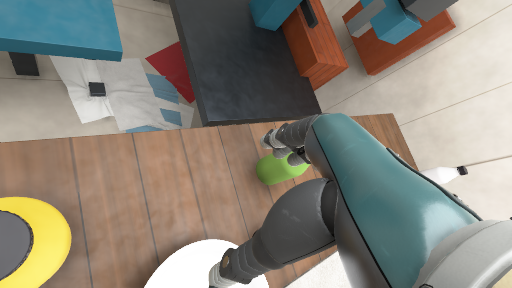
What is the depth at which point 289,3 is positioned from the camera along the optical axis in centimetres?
106.1

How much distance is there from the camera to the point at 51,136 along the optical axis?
37.44 inches

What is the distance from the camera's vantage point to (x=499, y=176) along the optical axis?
106.8 centimetres

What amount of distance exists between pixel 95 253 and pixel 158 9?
1.553m

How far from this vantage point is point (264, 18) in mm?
1105

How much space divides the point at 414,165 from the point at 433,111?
14.35 inches

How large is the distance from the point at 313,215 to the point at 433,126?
1.469 m

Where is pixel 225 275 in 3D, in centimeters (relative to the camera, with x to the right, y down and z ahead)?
(-1.7, 7.5, 13.5)

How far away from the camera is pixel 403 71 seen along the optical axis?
1.318 m

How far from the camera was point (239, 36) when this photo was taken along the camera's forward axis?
3.426ft

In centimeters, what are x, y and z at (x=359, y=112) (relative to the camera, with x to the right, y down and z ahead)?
(67.7, -20.6, 154.0)

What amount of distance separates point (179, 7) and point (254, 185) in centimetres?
77.2

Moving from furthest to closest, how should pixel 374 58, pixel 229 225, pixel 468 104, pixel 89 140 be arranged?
pixel 374 58 > pixel 468 104 > pixel 229 225 > pixel 89 140

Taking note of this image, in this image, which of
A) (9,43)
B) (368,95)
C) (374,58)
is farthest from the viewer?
(368,95)

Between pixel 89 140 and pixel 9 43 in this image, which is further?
pixel 9 43

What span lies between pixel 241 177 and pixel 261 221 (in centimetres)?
10.7

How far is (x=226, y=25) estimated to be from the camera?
102.1cm

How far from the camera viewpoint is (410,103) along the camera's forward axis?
130.9 centimetres

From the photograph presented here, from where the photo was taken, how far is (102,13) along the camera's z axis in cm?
68.7

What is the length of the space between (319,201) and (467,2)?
1.531m

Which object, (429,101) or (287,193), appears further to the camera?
(429,101)

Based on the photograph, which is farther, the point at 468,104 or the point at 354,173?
the point at 468,104

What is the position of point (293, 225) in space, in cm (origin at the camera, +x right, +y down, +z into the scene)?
(1.6, 3.4, 9.9)
